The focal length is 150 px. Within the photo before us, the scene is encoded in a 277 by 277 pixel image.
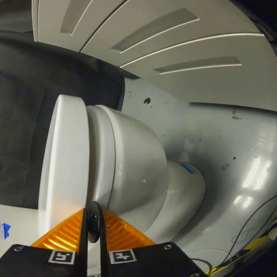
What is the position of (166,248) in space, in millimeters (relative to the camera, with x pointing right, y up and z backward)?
(23, -72, -68)

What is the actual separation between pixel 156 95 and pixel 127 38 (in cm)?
51.9

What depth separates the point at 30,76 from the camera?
697 mm

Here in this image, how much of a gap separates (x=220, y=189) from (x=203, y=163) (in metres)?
0.111

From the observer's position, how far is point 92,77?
0.890 metres

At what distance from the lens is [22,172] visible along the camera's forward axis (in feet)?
2.464

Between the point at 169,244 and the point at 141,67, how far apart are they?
35.0 cm

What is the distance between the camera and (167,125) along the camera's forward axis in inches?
24.39

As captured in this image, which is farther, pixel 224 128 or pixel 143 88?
pixel 143 88

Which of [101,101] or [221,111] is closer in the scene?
[221,111]

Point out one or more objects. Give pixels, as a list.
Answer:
- glossy grey floor (237,148)

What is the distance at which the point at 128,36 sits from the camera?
190 millimetres

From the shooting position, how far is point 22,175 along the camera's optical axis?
0.752 m

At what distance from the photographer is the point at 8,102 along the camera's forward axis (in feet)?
2.150

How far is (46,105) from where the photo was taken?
0.775 metres

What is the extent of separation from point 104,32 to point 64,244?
298 mm

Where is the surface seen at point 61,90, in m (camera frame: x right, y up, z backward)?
(-0.444, 0.347, -0.803)

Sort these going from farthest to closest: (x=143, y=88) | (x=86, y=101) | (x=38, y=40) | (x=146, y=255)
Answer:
(x=86, y=101) → (x=143, y=88) → (x=38, y=40) → (x=146, y=255)
